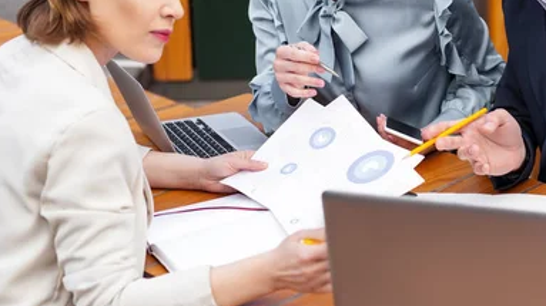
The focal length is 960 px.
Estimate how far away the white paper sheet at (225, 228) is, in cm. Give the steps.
Opposite edges: (148, 250), (276, 220)
Real size ≈ 26.8 cm
Size in pixels = √((276 − 148)² + (250 − 220)²) = 131 px
Depth = focal length × real size ÷ size in pixels = 960 × 26.8 ÷ 131 = 196.4 cm
